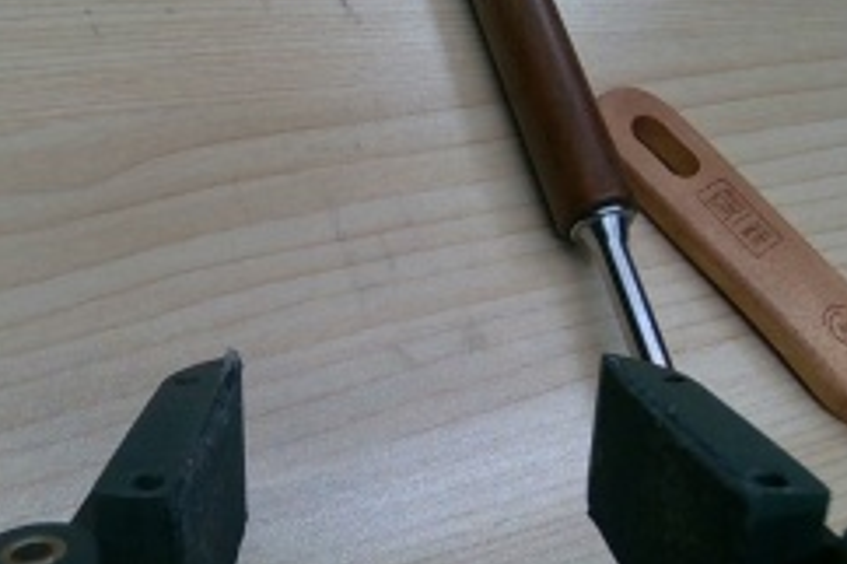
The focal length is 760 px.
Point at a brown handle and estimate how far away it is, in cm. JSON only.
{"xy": [554, 99], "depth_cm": 17.2}
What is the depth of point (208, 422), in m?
0.09
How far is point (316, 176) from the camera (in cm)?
17.1
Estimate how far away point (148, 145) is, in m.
0.17
